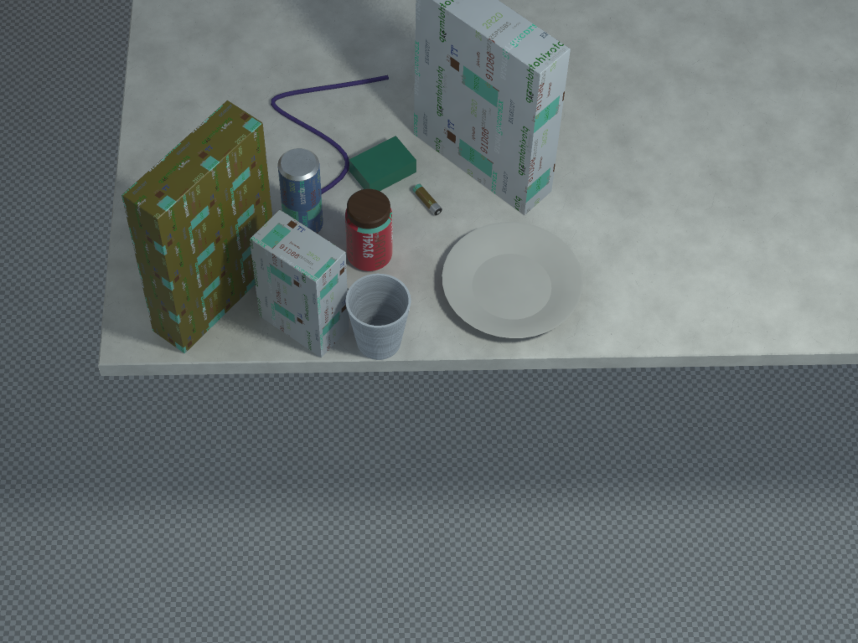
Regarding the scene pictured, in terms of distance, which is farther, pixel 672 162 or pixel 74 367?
pixel 74 367

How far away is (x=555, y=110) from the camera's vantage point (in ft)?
6.830

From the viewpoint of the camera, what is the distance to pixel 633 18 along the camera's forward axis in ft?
7.935

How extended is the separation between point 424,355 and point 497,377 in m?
0.966

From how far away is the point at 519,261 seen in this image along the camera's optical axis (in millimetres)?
2173

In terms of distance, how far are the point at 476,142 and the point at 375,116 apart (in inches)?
7.52

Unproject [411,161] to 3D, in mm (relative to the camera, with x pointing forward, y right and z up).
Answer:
(2232, -23, 218)

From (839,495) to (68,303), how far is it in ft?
4.831

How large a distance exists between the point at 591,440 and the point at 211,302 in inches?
43.24

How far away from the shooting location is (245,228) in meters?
2.039

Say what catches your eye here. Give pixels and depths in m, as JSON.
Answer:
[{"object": "box", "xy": [490, 95], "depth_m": 2.086}]

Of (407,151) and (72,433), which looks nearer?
(407,151)

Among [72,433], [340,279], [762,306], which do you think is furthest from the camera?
[72,433]

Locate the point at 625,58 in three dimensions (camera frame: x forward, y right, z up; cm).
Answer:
(237.6, 28.4, 38.1)

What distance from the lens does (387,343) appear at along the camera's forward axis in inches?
80.74

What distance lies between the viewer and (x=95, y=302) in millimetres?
3124

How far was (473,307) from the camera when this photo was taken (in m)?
2.126

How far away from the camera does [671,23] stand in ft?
7.921
